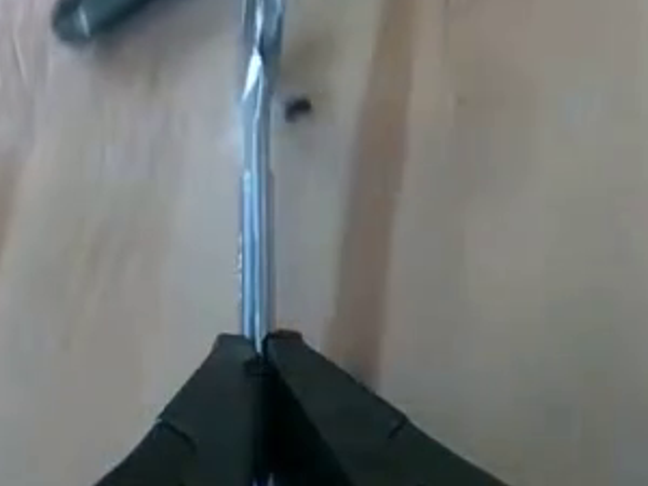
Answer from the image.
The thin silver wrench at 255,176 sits 13.5cm from the camera.
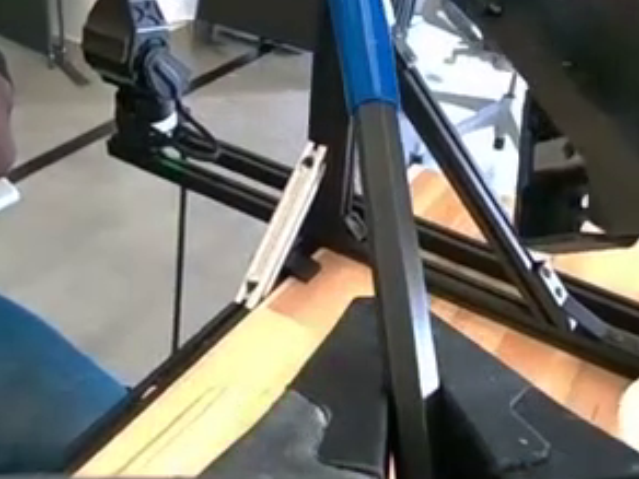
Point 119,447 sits 48.6cm from the camera.
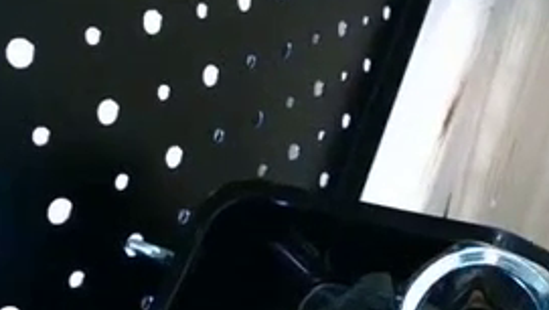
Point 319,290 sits 18.5cm from the camera.
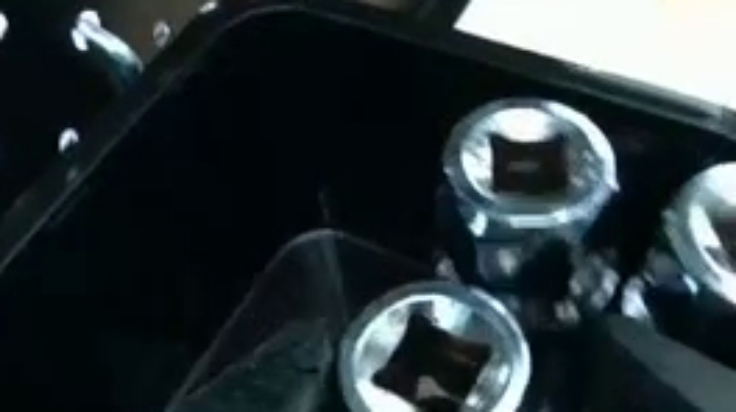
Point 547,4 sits 29.0cm from the camera.
